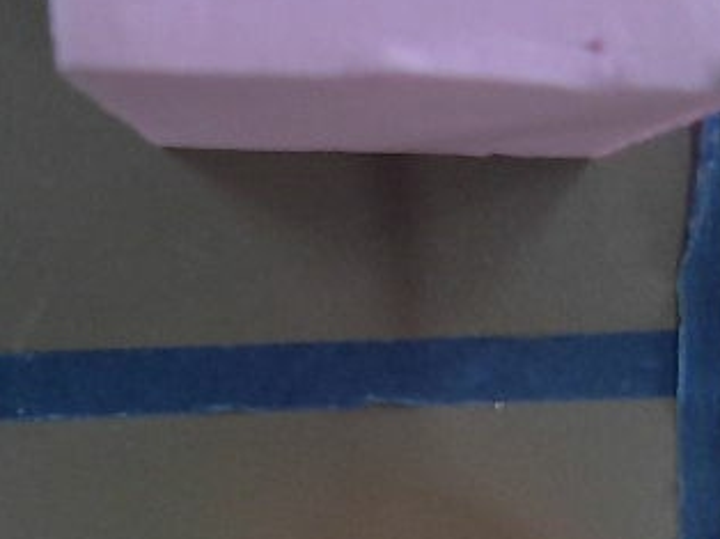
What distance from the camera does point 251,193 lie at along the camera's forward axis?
155mm

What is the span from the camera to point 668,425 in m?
0.159

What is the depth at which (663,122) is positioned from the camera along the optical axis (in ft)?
0.388

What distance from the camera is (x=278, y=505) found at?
15.6 centimetres

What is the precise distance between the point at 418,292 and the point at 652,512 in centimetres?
4.9

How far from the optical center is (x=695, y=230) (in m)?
0.159

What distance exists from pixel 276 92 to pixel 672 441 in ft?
0.289

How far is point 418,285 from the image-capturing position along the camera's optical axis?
15.7cm

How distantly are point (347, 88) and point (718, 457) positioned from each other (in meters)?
0.092

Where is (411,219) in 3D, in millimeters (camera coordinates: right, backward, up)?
(8, -157, 7)

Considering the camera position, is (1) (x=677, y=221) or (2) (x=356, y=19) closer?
(2) (x=356, y=19)

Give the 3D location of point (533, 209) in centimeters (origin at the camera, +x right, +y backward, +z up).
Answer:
(2.5, -15.7, 0.9)

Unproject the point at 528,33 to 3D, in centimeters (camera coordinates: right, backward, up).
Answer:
(1.5, -9.6, 2.1)

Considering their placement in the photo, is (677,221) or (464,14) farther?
(677,221)

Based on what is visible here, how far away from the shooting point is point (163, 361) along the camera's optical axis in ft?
0.508

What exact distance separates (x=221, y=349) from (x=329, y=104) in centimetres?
5.5

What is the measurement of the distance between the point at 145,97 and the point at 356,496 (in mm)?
73

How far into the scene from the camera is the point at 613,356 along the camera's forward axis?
0.158 m

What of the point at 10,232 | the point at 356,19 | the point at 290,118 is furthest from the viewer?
the point at 10,232

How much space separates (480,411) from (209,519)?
4.3 centimetres

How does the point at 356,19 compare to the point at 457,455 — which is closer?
the point at 356,19

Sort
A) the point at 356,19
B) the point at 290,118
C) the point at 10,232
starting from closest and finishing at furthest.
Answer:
1. the point at 356,19
2. the point at 290,118
3. the point at 10,232

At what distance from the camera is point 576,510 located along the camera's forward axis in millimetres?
158
